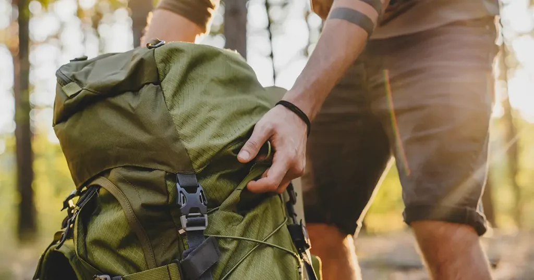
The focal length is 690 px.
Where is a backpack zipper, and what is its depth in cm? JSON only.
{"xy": [130, 218], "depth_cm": 88.9}
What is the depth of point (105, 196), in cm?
93.2
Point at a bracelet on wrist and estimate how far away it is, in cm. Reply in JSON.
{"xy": [296, 113], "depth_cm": 98.7}
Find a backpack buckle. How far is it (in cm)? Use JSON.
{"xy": [192, 207], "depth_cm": 88.2}
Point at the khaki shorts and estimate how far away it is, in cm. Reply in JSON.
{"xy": [407, 126], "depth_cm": 109.8}
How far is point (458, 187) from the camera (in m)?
1.039
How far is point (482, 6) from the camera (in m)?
1.083
